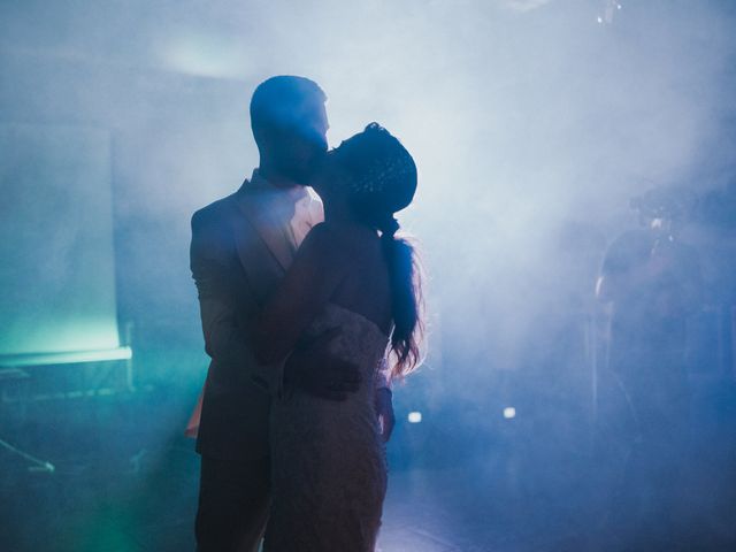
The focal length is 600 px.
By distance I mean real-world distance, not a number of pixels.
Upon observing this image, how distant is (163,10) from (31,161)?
250 centimetres

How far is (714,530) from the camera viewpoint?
137 inches

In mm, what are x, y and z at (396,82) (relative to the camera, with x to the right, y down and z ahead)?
(301, -2069, 6395)

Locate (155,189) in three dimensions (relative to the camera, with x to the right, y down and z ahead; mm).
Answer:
(-2679, -1096, 7562)

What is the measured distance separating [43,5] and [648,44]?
5882mm

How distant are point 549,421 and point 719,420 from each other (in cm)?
192

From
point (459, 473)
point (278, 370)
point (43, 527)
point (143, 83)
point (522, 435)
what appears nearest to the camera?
point (278, 370)

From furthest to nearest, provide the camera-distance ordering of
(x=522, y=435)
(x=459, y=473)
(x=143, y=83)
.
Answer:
(x=143, y=83) → (x=522, y=435) → (x=459, y=473)

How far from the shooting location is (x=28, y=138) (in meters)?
6.62

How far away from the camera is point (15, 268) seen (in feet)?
21.5

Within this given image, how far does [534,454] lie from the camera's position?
5219 millimetres

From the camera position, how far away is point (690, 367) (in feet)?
23.1

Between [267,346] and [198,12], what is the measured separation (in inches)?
200

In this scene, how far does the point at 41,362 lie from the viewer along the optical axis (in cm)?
659

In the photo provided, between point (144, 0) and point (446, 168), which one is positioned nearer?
point (144, 0)

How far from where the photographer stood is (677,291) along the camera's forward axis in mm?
3932

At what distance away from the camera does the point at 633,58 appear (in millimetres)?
6258

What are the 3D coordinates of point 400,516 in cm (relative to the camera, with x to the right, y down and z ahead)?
(22, 158, 393)

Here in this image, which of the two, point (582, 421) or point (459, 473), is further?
point (582, 421)

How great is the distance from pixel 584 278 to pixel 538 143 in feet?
5.36

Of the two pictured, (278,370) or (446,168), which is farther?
(446,168)

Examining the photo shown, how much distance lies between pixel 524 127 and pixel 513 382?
2902mm

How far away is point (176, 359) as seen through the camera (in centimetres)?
767
